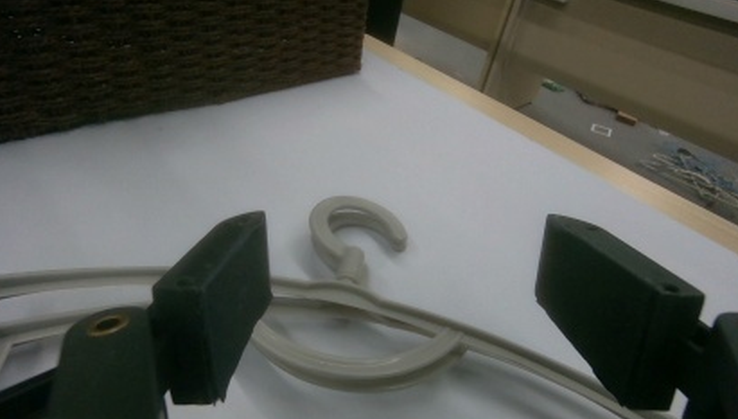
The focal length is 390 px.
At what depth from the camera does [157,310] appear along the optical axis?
0.217 feet

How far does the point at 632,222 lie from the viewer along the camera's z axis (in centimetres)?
33.3

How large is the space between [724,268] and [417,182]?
9.64 inches

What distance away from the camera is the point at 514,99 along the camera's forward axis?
6.991 feet

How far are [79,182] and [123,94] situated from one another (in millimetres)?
96

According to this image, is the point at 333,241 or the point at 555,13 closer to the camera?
the point at 333,241

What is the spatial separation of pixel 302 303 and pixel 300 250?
56 millimetres

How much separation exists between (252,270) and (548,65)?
1.804 metres

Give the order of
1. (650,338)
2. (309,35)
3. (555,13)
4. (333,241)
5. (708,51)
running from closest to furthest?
(650,338)
(333,241)
(309,35)
(708,51)
(555,13)

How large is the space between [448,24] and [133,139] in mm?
1911

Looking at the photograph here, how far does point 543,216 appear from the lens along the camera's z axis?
31.9 cm

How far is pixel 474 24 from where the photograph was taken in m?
1.805

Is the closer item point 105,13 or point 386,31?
point 105,13

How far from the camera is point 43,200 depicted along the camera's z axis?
25.5 cm

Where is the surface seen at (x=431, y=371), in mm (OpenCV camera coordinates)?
(30, 76, 184)

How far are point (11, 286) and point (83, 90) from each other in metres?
0.187

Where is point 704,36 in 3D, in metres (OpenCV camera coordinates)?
(1.037, -0.533, 1.201)

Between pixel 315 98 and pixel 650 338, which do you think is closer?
pixel 650 338

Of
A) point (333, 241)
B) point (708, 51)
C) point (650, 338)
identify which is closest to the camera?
point (650, 338)

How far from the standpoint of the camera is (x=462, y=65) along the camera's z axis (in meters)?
2.305

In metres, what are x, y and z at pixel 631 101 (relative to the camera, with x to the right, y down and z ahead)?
(0.961, -0.395, 1.422)

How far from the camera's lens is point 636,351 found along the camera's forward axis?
0.231ft

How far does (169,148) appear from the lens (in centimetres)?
31.8
